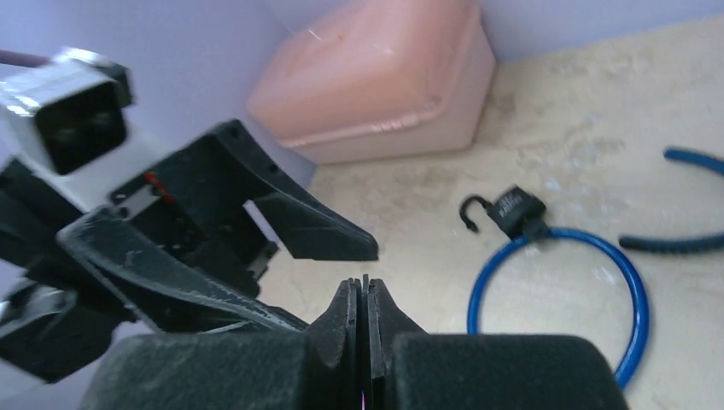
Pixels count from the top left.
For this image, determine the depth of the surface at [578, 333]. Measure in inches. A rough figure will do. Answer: 14 in
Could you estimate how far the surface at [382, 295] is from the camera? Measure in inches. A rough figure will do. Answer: 5 in
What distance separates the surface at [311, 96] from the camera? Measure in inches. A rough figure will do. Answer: 23 in
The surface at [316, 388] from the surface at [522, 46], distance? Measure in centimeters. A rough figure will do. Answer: 66 cm
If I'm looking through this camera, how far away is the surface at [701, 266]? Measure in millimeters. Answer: 327 mm
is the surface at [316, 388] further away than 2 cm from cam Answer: Yes
